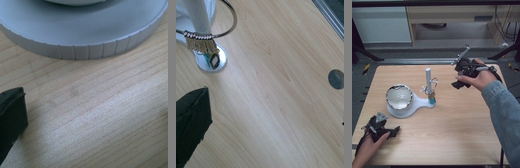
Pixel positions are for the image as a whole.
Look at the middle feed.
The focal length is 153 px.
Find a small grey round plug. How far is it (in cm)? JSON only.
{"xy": [337, 79], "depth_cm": 36.2}
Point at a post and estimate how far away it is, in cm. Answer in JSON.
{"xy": [198, 16], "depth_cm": 16.7}
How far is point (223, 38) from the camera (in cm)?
32.1
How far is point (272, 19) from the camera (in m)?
0.356
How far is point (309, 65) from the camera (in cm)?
35.0
